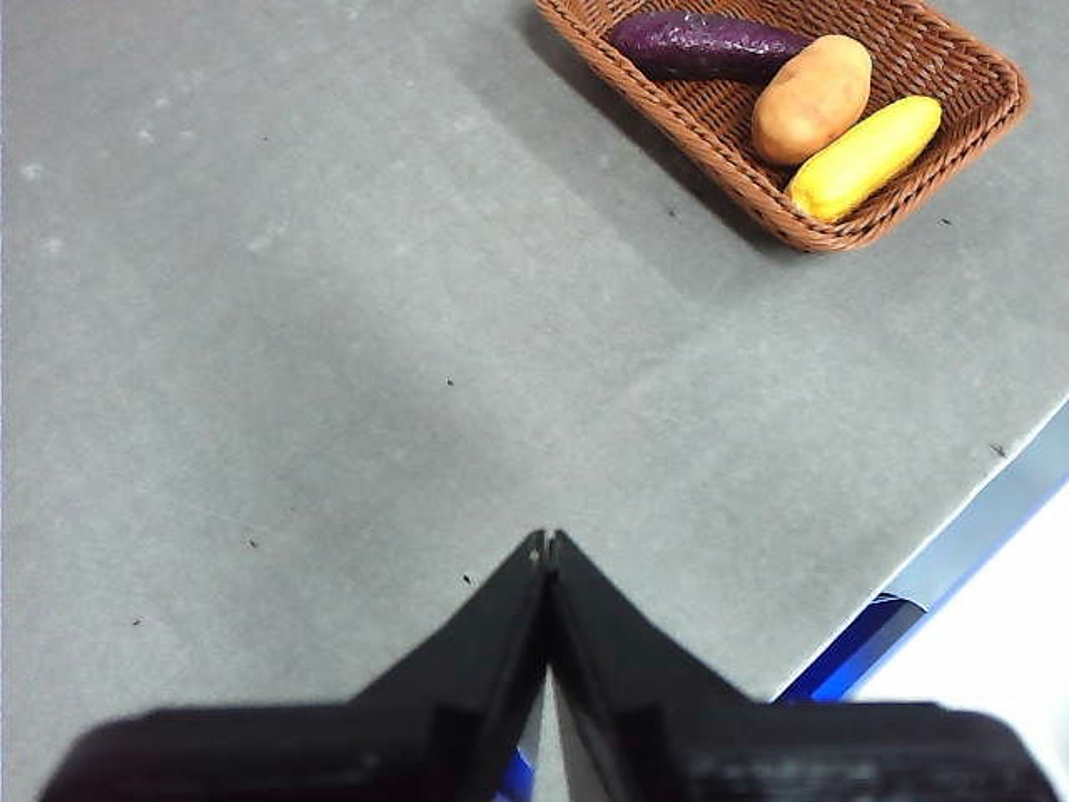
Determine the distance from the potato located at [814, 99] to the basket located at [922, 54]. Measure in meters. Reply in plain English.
0.099m or so.

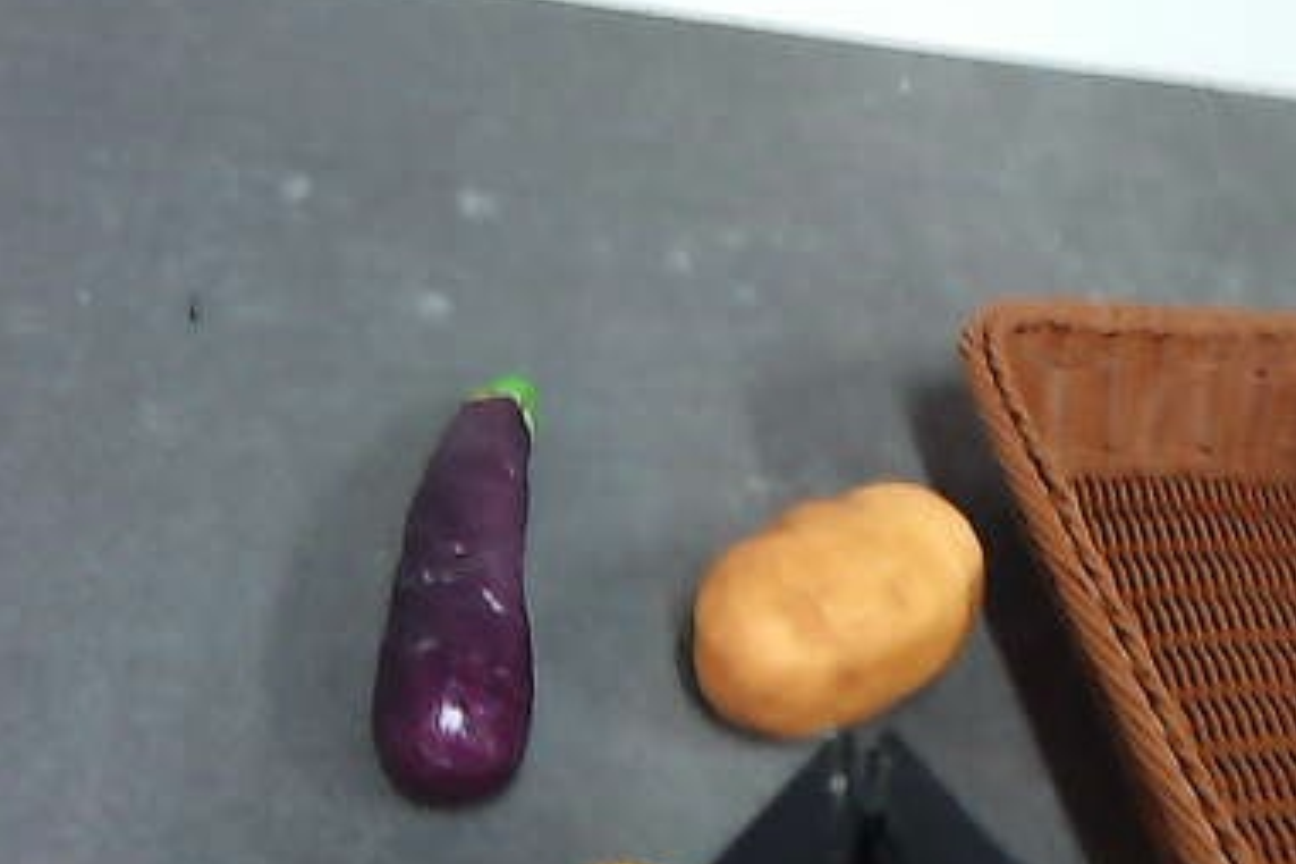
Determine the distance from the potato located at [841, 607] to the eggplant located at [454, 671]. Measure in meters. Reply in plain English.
0.100m or so.

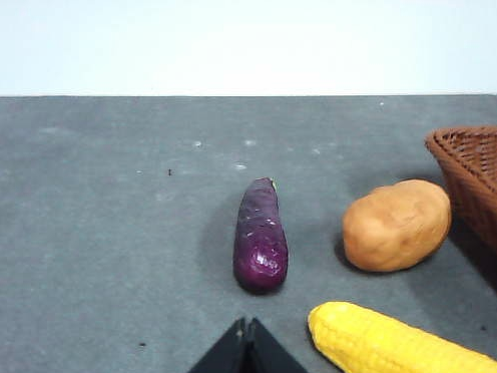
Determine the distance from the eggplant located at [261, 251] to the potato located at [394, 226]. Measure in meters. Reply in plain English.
0.095m or so.

